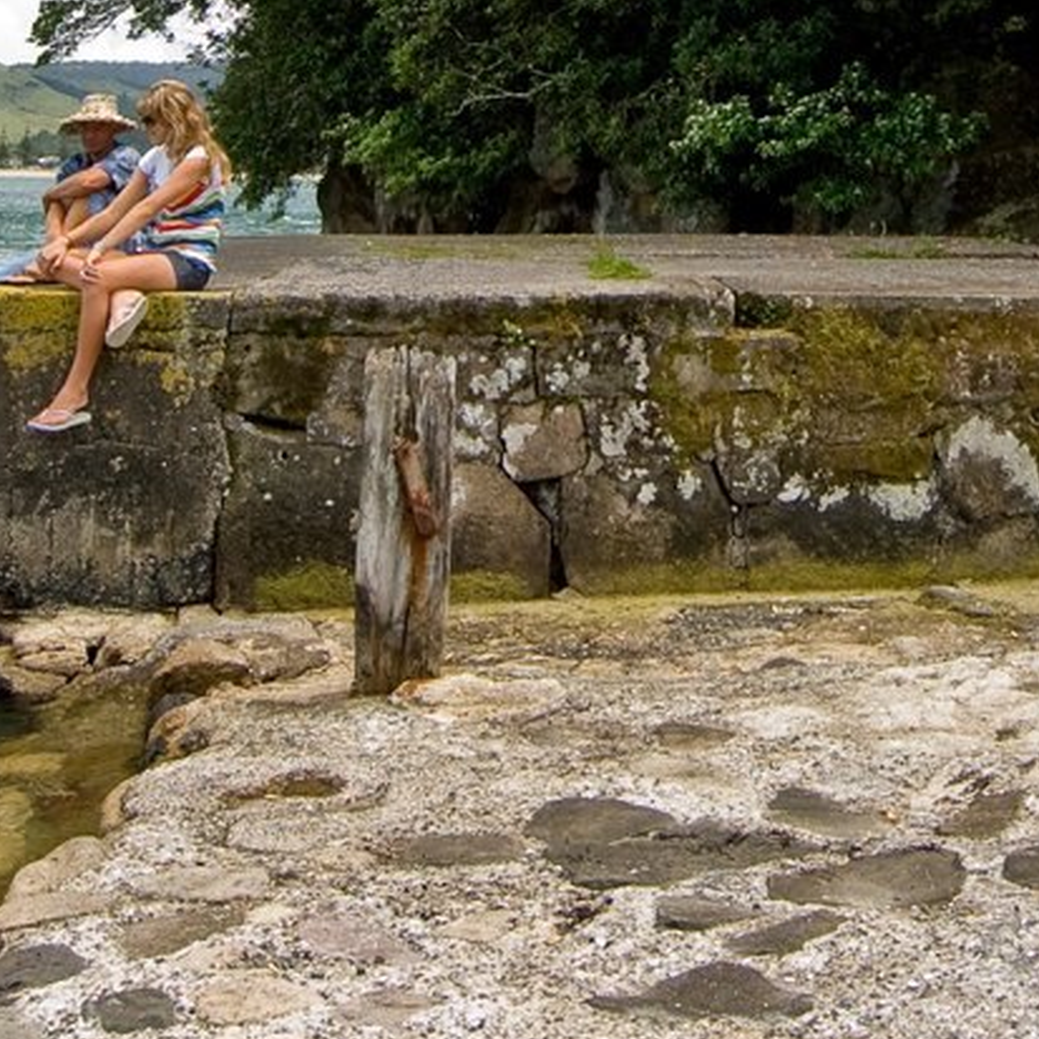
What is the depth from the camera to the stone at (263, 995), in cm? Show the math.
Edges: (194, 1003), (314, 992)
Physical size across the view ≈ 20.2 cm
Apparent size = √((314 - 194)² + (1003 - 992)²) = 121 px
Focal length ≈ 2050 px
Distance from the camera = focal length · physical size / apparent size = 2050 · 20.2 / 121 = 342.2 cm
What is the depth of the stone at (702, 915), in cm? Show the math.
Edges: (654, 913), (751, 913)
Physical size across the view ≈ 18.0 cm
Apparent size = 751 - 654 = 97 px
Distance from the camera = focal length · physical size / apparent size = 2050 · 18.0 / 97 = 380.4 cm
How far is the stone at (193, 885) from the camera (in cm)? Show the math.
Edges: (132, 884), (272, 883)
Physical size across the view ≈ 27.2 cm
Apparent size = √((272 - 132)² + (884 - 883)²) = 140 px
Distance from the camera = focal length · physical size / apparent size = 2050 · 27.2 / 140 = 398.3 cm
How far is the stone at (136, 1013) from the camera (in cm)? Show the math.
Edges: (84, 1015), (177, 1005)
Physical size across the view ≈ 15.4 cm
Apparent size = √((177 - 84)² + (1015 - 1005)²) = 94 px
Distance from the camera = focal length · physical size / apparent size = 2050 · 15.4 / 94 = 335.9 cm
